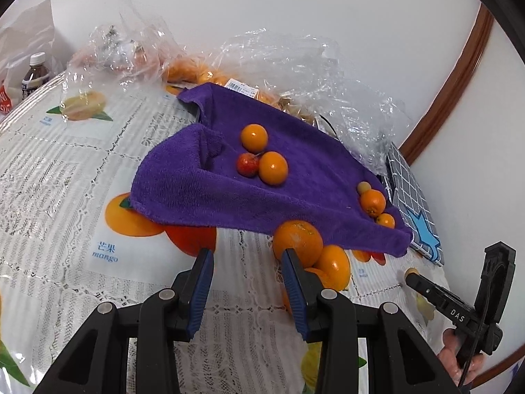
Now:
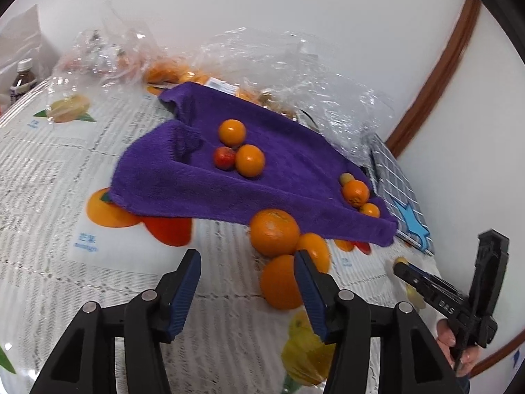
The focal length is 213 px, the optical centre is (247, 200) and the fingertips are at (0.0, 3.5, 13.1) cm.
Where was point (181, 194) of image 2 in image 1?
[205, 203]
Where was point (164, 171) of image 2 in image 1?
[189, 179]
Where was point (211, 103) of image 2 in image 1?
[232, 106]
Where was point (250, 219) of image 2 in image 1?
[274, 230]
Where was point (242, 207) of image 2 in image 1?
[266, 217]
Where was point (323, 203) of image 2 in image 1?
[343, 214]
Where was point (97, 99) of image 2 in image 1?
[114, 97]
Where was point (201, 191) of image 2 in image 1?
[225, 200]
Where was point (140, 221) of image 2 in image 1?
[162, 230]
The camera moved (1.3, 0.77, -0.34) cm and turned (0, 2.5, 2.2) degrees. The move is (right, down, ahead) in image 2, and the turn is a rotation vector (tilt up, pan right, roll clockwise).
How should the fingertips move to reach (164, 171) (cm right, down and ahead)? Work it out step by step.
Same point in image 1: (189, 179)
Lens distortion: too large to triangulate
Depth by eye ≈ 13.9 cm
Right of the camera ≈ -5.8 cm
Down from the camera ≈ -2.0 cm
Offset = (right, down, depth) - fingertips = (-5.8, -2.0, 13.9) - (0.0, 3.5, 13.1) = (-5.8, -5.5, 0.8) cm
Between the fingers? no
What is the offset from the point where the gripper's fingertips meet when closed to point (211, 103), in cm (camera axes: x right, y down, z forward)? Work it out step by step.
Same point in image 1: (232, 106)
Lens distortion: small
Without the rotation = (232, 106) rotated by (0, -2.5, -2.2) degrees = (219, 106)
Disparity in x = 219 - 211 = 8 px, too small to triangulate
Depth by eye ≈ 29.1 cm
Right of the camera ≈ -5.4 cm
Down from the camera ≈ -14.4 cm
Offset = (right, down, depth) - fingertips = (-5.4, -14.4, 29.1) - (0.0, 3.5, 13.1) = (-5.4, -17.9, 16.0) cm
Between the fingers? no
